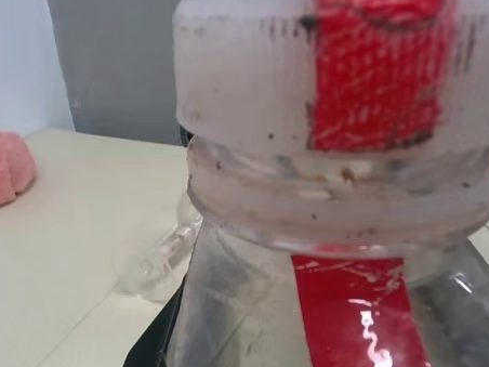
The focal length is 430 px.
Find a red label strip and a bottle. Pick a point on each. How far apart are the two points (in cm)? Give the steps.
Red label strip: at (385, 37), depth ≈ 6.2 cm
Bottle: at (315, 109), depth ≈ 6.8 cm
Difference in the image plane ≈ 1.3 cm
Depth difference = 6.8 - 6.2 = 0.6 cm
Total distance = √(difference in the image plane² + depth difference²) = √(1.3² + 0.6²) = 1.4 cm
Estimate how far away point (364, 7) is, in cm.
6.1
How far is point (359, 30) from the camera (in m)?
0.062
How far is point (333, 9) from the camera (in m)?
0.062
